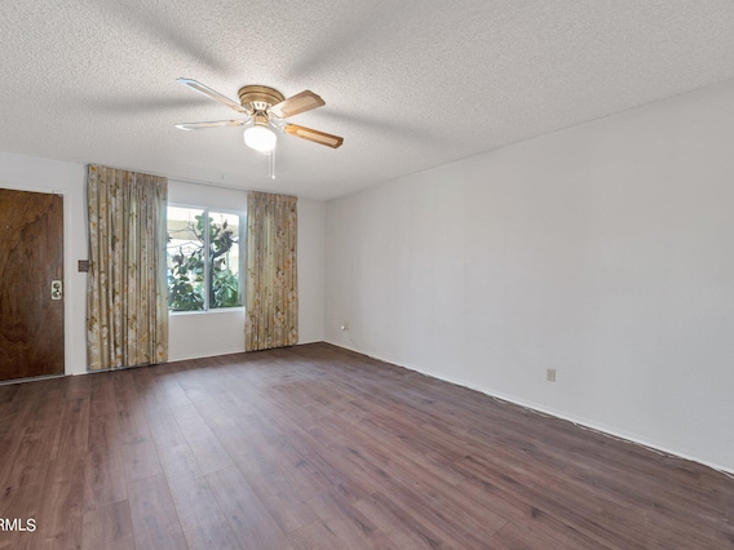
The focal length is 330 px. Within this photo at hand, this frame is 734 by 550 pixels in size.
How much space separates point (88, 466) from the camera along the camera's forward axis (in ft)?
6.58

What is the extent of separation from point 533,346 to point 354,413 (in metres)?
1.74

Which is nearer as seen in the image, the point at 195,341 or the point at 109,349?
the point at 109,349

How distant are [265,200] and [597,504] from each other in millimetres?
4938

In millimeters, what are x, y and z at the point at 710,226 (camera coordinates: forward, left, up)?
(2239, -2244, 317)

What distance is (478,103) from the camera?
2.43 metres

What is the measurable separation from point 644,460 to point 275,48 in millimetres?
3457

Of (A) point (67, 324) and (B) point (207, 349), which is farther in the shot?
(B) point (207, 349)

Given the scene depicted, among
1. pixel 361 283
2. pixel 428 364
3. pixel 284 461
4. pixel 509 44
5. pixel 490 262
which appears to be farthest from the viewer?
pixel 361 283

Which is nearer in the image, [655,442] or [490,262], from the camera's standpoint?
[655,442]

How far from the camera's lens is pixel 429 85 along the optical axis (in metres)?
2.18

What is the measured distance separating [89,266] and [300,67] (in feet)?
11.7

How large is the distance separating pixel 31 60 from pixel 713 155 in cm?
424

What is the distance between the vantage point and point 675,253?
7.78 ft

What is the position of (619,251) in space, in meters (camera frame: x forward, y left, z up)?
(2.61, -1.94, 0.18)

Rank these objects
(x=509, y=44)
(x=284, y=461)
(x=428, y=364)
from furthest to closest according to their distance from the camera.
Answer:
(x=428, y=364) → (x=284, y=461) → (x=509, y=44)

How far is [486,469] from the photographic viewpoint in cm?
211

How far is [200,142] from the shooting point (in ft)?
10.1

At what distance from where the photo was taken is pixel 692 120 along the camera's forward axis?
2.30 meters

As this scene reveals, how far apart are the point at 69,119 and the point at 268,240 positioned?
9.05 feet

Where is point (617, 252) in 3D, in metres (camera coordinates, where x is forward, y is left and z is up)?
(2.62, -1.93, 0.17)

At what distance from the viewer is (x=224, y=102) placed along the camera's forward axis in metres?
1.99

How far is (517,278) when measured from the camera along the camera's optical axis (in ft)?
10.5
